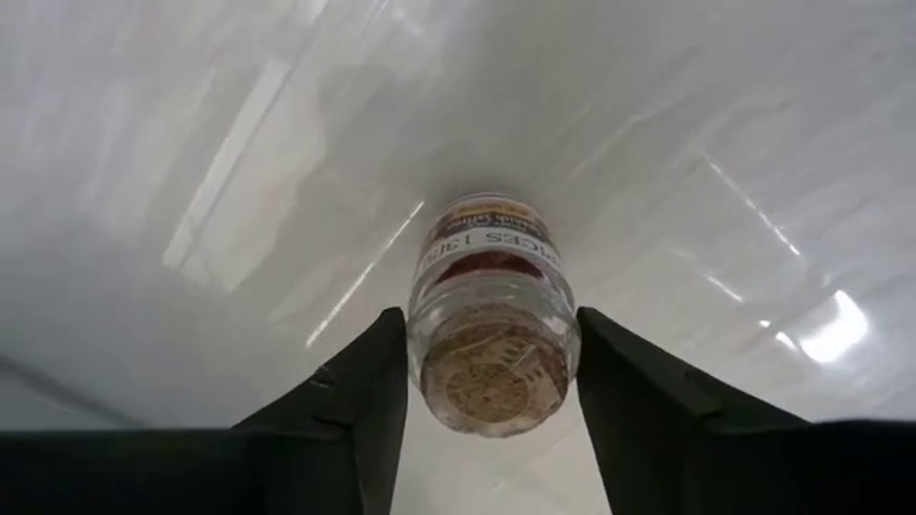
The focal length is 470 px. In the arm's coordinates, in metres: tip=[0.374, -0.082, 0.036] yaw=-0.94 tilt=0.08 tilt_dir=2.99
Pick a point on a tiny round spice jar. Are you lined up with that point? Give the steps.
Tiny round spice jar: at (491, 324)
Going straight down, the gripper lands at: (500, 335)
Gap right in the image ≈ -0.003 m
Gap up in the image ≈ 0.017 m
Image right, in the arm's axes = (cos(yaw), sin(yaw)) = (cos(-0.94), sin(-0.94)) = (0.590, -0.808)
Image up, in the arm's axes = (-sin(yaw), cos(yaw)) = (0.808, 0.590)
Move = gap right · image right + gap up · image up = -0.003 · (0.590, -0.808) + 0.017 · (0.808, 0.590) = (0.012, 0.012) m
Goal = tip + move = (0.374, -0.082) + (0.012, 0.012) = (0.386, -0.070) m
Length of the move = √(0.012² + 0.012²) = 0.017 m
Lined up (within 0.02 m)? 0.017 < 0.02, so yes
